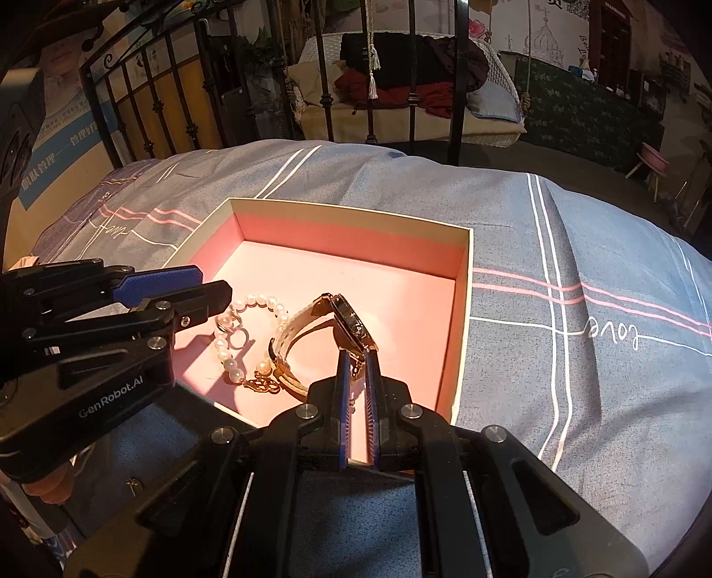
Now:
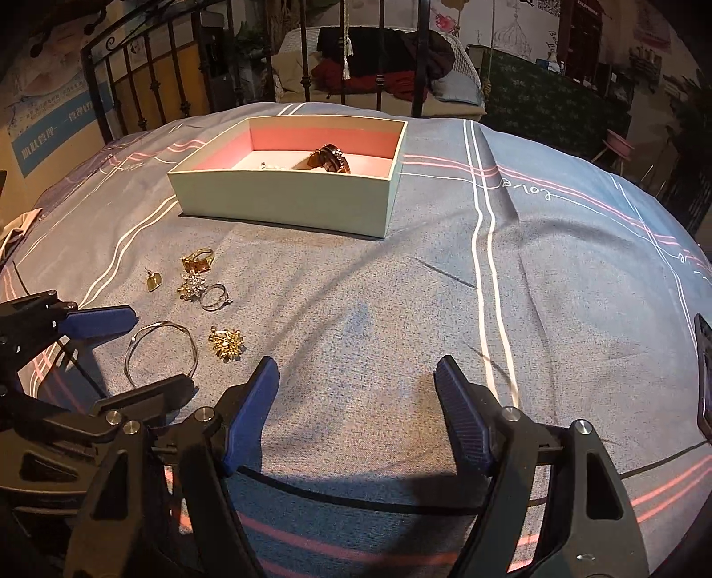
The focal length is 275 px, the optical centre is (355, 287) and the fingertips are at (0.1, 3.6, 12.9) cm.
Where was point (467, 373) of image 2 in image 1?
out of view
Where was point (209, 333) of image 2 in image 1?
out of view
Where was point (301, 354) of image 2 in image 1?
out of view
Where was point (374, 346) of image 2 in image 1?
out of view
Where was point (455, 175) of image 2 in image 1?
[528, 316]
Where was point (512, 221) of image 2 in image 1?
[591, 421]
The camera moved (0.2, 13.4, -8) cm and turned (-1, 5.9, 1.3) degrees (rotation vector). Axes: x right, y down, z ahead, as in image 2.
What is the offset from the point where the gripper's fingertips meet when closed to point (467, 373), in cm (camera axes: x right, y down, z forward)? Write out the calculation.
Same point in image 1: out of view, so can't triangulate
Depth ≈ 12.1 cm
Right of the camera ≈ 5.5 cm
Down from the camera ≈ 4.2 cm
From the fingertips = (right, down, depth) - fingertips = (5.5, 4.2, 12.1) - (0.1, 3.6, 12.9) = (5.4, 0.6, -0.8) cm
Between the fingers? no
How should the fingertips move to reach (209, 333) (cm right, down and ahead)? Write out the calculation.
Same point in image 1: out of view, so can't triangulate
Depth ≈ 13.9 cm
Right of the camera ≈ -8.3 cm
Down from the camera ≈ 2.6 cm
From the fingertips = (right, down, depth) - fingertips = (-8.3, 2.6, 13.9) - (0.1, 3.6, 12.9) = (-8.4, -1.0, 1.0) cm
Between the fingers? no
